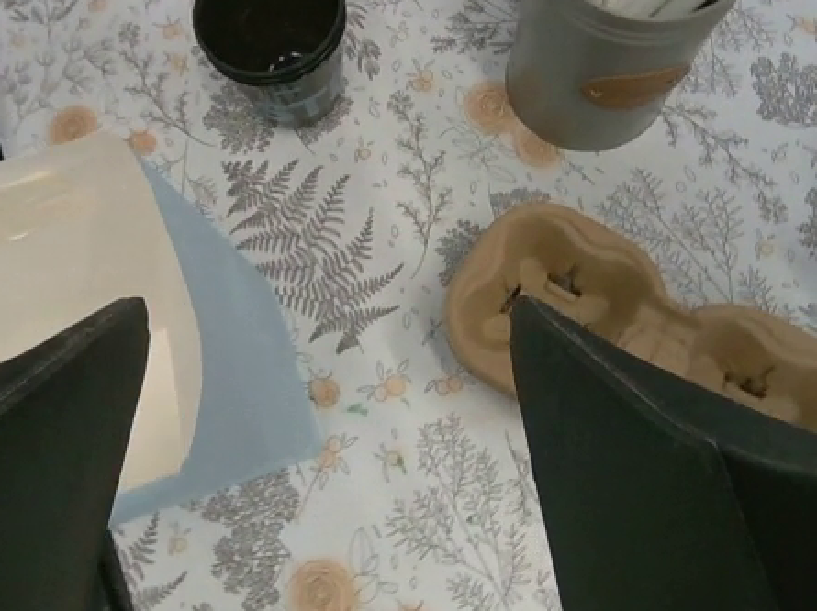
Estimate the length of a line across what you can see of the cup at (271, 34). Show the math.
True span ≈ 8.7 cm
Edge pixels: (197, 34), (342, 34)
Span in the image = 342 - 197 = 145 px
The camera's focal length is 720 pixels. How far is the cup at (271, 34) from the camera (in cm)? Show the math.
Depth = focal length × true span / span in the image = 720 × 8.7 / 145 = 43.2 cm
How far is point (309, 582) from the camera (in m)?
0.421
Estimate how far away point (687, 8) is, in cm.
36.2
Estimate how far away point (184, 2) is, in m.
0.552
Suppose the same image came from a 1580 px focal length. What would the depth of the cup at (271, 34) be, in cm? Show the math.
Depth = focal length × true span / span in the image = 1580 × 8.7 / 145 = 94.8 cm
